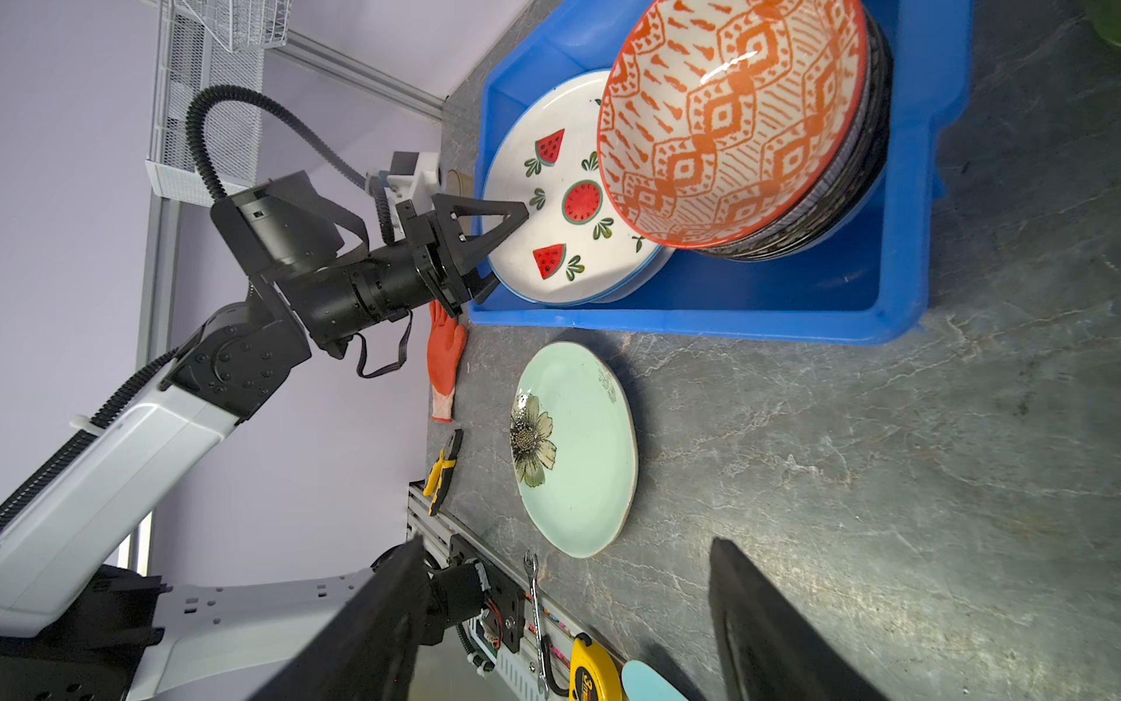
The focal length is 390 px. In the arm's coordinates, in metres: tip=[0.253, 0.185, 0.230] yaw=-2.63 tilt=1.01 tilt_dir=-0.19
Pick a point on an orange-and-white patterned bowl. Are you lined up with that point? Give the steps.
Orange-and-white patterned bowl: at (737, 79)
Spot straight below the gripper: (849, 455)
Error right in the picture ≈ -0.011 m
Error up in the picture ≈ 0.189 m
Picture right, in the arm's axes = (cos(yaw), sin(yaw)) = (cos(-2.63), sin(-2.63)) = (-0.872, -0.490)
Picture up, in the arm's axes = (-sin(yaw), cos(yaw)) = (0.490, -0.872)
Move = error right * picture right + error up * picture up = -0.011 * (-0.872, -0.490) + 0.189 * (0.490, -0.872) = (0.102, -0.159) m
New position = tip + move = (0.253, 0.185) + (0.102, -0.159) = (0.355, 0.026) m
Length of the move = sqrt(0.102^2 + (-0.159)^2) = 0.189 m
Lined up (within 0.02 m)? 0.189 >= 0.02, so no
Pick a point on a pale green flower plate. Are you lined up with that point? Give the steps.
Pale green flower plate: at (574, 448)
Spot straight below the gripper: (849, 455)
Error right in the picture ≈ -0.239 m
Error up in the picture ≈ -0.021 m
Picture right, in the arm's axes = (cos(yaw), sin(yaw)) = (cos(-2.63), sin(-2.63)) = (-0.872, -0.490)
Picture up, in the arm's axes = (-sin(yaw), cos(yaw)) = (0.490, -0.872)
Move = error right * picture right + error up * picture up = -0.239 * (-0.872, -0.490) + (-0.021) * (0.490, -0.872) = (0.198, 0.135) m
New position = tip + move = (0.253, 0.185) + (0.198, 0.135) = (0.451, 0.320) m
Length of the move = sqrt(0.198^2 + 0.135^2) = 0.240 m
Lined up (within 0.02 m)? 0.240 >= 0.02, so no
